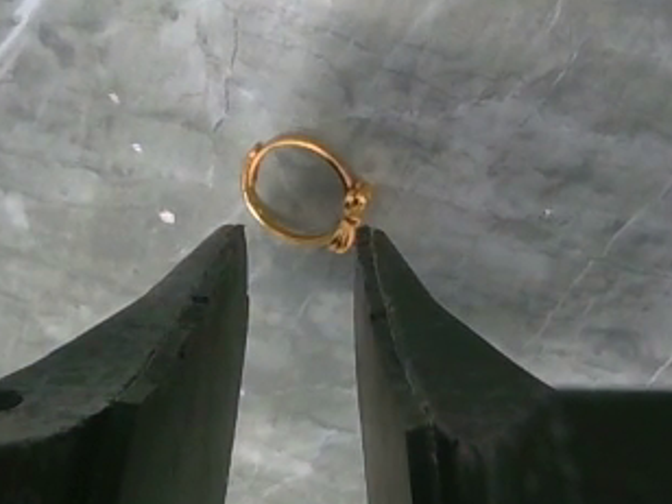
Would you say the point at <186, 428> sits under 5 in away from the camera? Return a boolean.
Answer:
True
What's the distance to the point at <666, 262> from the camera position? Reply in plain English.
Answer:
It's roughly 5.9 in from the lens.
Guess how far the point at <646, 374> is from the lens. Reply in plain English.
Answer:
The depth is 6.5 in.
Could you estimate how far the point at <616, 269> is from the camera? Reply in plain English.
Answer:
Roughly 6.1 in.
